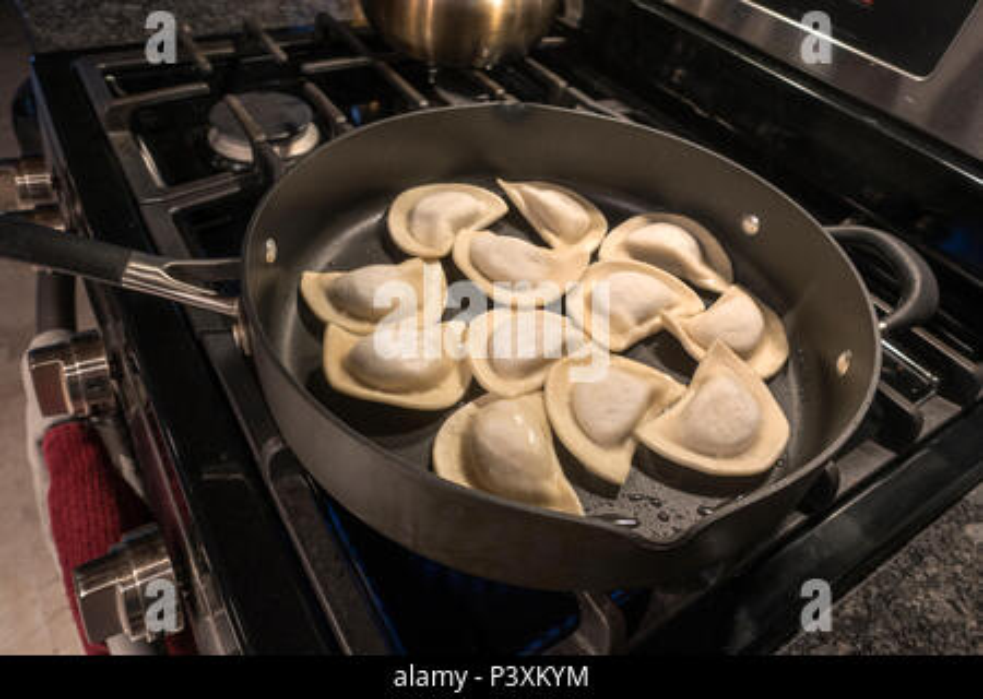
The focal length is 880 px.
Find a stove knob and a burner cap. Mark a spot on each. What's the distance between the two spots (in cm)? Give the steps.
Stove knob: pixel (129, 590), depth ≈ 40.4 cm
Burner cap: pixel (271, 123), depth ≈ 58.1 cm
Gap across the image ≈ 26.2 cm
Depth gap = 58.1 - 40.4 = 17.7 cm
Total distance = √(gap across the image² + depth gap²) = √(26.2² + 17.7²) = 31.6 cm
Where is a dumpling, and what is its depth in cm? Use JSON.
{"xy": [505, 453], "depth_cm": 40.6}
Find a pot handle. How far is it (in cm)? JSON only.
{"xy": [907, 274], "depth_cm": 44.0}
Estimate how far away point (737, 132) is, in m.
0.615
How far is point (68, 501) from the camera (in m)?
0.495
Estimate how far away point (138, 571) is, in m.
0.412
